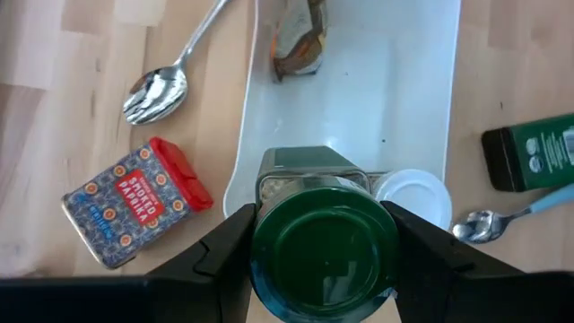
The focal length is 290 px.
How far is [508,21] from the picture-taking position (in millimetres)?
281

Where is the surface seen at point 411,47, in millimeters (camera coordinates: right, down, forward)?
(114, -110, 270)

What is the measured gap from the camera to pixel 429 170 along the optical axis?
0.867ft

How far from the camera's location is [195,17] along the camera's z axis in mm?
264

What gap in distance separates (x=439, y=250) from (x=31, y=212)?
1.026 feet

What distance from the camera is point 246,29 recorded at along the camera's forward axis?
10.47 inches

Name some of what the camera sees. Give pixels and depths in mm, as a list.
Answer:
- white tray (421,81): 267 mm
- red-lidded tin (134,202): 209 mm

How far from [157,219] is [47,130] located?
0.142 meters

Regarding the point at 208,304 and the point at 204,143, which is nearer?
the point at 208,304

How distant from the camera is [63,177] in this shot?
24.9cm

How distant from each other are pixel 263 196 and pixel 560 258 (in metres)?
0.322

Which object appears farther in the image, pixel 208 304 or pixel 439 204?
pixel 439 204

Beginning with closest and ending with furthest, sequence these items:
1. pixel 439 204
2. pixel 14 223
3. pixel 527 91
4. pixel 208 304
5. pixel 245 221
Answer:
pixel 208 304, pixel 245 221, pixel 439 204, pixel 14 223, pixel 527 91

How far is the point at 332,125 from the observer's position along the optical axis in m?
0.262

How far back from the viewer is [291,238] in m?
0.080

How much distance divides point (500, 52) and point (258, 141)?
0.819 feet

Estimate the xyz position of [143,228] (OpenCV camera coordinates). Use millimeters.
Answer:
(-105, 46, 208)

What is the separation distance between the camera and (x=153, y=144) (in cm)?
21.0
